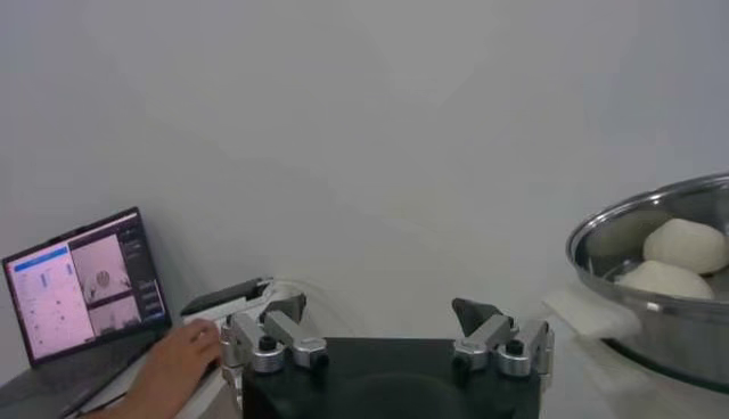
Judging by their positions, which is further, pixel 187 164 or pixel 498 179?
pixel 187 164

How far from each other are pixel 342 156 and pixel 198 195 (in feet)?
0.982

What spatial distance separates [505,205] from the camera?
651 millimetres

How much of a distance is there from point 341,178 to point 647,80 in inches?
20.14

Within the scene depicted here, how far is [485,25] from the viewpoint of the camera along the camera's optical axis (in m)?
0.595

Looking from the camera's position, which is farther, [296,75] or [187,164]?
[187,164]

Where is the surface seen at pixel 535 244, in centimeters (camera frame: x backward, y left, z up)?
(-65.6, -29.8, -5.8)

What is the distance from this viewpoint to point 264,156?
699 mm

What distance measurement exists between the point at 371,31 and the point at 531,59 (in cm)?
26.3

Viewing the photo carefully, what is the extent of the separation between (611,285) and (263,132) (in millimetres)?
585

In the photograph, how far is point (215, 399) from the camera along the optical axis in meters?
0.426

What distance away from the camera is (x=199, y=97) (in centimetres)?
69.7

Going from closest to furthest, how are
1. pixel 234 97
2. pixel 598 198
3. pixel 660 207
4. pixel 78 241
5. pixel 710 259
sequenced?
pixel 710 259 → pixel 660 207 → pixel 598 198 → pixel 234 97 → pixel 78 241

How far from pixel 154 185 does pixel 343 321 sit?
1.528ft

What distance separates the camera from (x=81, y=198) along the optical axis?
779mm

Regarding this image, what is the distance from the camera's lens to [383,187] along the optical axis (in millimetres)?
677

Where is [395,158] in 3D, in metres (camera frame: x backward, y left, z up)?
(-0.664, -0.052, 0.092)

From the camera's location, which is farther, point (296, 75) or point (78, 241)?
point (78, 241)

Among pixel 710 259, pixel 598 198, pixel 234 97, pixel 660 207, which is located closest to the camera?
pixel 710 259

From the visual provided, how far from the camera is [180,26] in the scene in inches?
26.67

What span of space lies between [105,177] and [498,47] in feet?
2.581

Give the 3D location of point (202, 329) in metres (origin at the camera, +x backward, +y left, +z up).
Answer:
(-0.486, 0.214, -0.154)

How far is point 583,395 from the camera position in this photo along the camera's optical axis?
0.490 m
